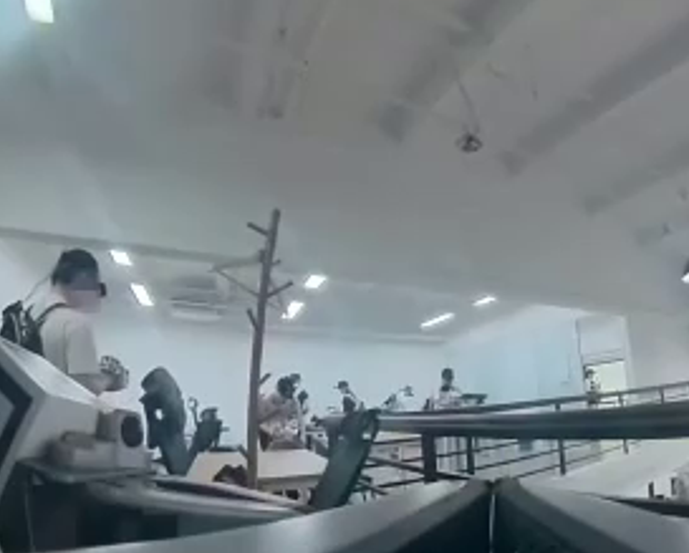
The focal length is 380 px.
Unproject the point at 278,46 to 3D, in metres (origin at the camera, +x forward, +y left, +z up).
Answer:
(2.828, 0.590, 1.717)

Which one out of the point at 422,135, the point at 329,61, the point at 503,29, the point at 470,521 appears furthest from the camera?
the point at 422,135

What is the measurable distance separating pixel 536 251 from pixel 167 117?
428.2 cm

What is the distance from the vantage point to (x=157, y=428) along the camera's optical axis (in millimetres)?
2270

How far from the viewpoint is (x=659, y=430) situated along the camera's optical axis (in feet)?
1.899

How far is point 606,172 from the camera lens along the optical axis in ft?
12.588

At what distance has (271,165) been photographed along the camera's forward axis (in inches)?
146.40

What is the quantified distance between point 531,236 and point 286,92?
3.273 meters

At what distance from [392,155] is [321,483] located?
329.2cm

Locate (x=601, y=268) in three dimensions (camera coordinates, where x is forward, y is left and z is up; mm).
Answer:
(4533, -3577, 144)

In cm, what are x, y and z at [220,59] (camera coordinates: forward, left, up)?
(299.2, 107.1, 168.6)

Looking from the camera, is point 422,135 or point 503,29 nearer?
point 503,29

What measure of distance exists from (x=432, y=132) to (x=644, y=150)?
2.477m

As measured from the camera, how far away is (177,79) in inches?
125.83

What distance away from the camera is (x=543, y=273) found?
4.466 metres

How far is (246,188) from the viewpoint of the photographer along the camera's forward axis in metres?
3.630

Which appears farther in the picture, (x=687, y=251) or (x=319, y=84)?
(x=687, y=251)

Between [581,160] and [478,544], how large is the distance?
4783 mm

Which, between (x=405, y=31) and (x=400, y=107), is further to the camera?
(x=400, y=107)

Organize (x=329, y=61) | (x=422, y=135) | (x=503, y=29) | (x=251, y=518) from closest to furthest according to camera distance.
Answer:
1. (x=251, y=518)
2. (x=503, y=29)
3. (x=329, y=61)
4. (x=422, y=135)

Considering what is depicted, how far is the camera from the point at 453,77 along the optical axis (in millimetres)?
3040

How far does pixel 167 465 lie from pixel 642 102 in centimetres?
484.0

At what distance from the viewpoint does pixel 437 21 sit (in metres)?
2.625
